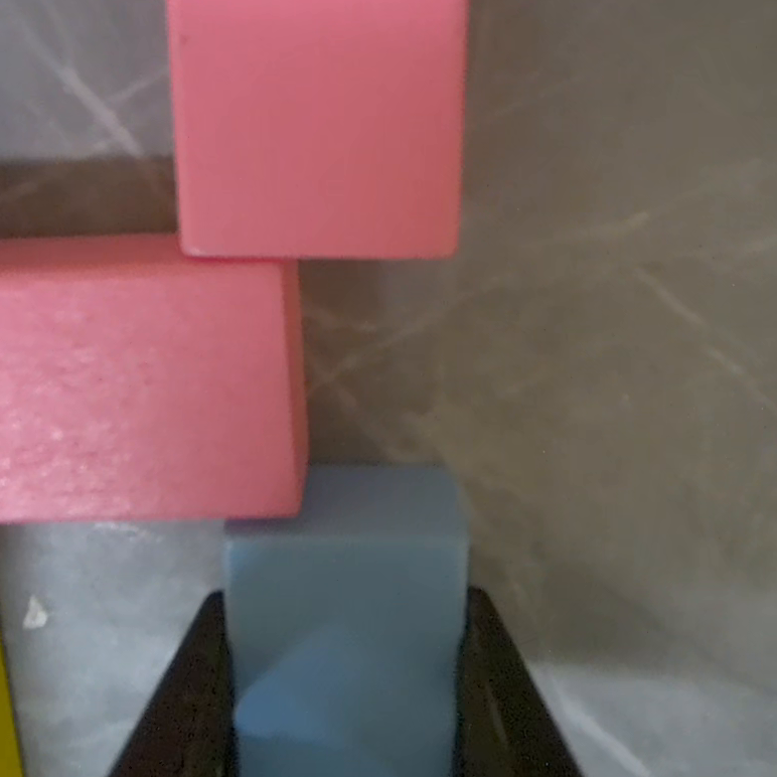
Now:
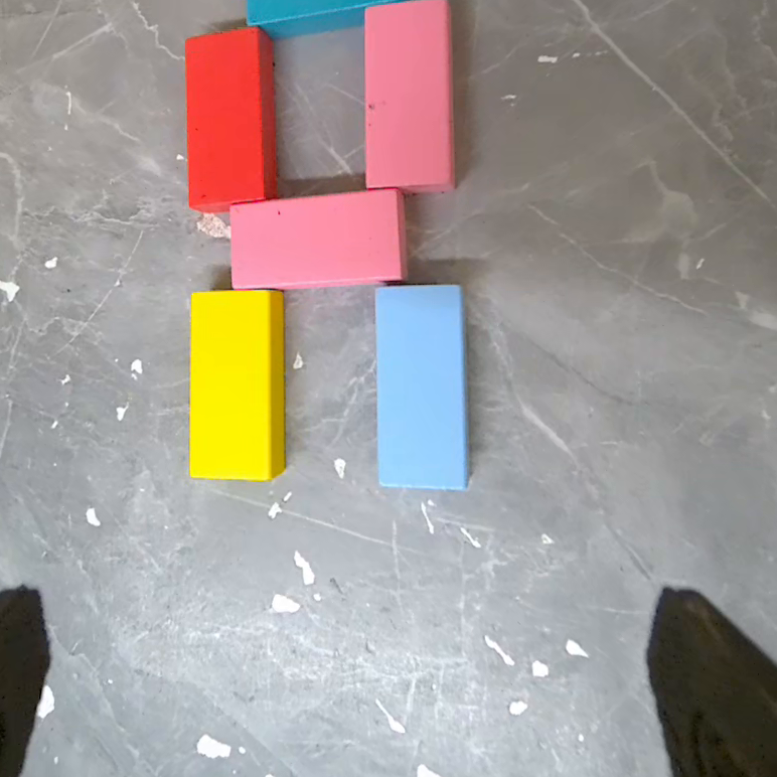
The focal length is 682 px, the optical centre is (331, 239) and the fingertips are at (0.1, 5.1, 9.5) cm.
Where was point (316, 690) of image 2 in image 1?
out of view
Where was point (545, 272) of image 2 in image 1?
[655, 435]
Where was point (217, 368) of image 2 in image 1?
out of view
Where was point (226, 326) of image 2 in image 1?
out of view
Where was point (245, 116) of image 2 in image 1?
out of view
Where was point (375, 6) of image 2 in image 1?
out of view
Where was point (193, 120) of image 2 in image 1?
out of view
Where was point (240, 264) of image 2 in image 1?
out of view
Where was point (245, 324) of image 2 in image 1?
out of view
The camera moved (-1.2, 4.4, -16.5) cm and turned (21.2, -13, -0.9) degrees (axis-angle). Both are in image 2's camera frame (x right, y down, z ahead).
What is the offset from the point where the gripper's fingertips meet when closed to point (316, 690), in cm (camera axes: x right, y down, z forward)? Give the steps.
In image 1: out of view, so can't triangulate
Depth ~ 23.2 cm
Right of the camera ~ -0.6 cm
Down from the camera ~ 14.3 cm
From the fingertips = (right, down, depth) - fingertips = (-0.6, 14.3, 23.2) - (0.1, 5.1, 9.5) = (-0.7, 9.2, 13.7) cm
If I closed now, would that point be between the fingertips? no
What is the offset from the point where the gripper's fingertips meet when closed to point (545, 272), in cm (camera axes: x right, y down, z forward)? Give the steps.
In image 1: (655, 435)
Lens distortion: small
With the camera's turn undone = (655, 435) rotated by (-21.2, 13, 0.9) degrees = (979, 840)
Parallax in y = 840 - 272 = 568 px
Pixels from centre = 840 - 239 = 601 px
Depth = (focal length * move down - pixels from centre * move ahead) / parallax = (682 * 4.4 - 601 * (-16.5)) / 568 = (3000.8 - (-9916.5)) / 568 = 12917.3 / 568 = 22.7 cm
Right of the camera = (x - centre x) * depth / focal length = (545 - 331) * 22.7 / 682 = 7.1 cm
Down from the camera = (y - centre y) * depth / focal length = (272 - 239) * 22.7 / 682 = 1.1 cm
From the fingertips = (right, down, depth) - fingertips = (7.1, 1.1, 22.7) - (0.1, 5.1, 9.5) = (7.0, -4.0, 13.2) cm
If I closed now, would that point be between the fingertips? no
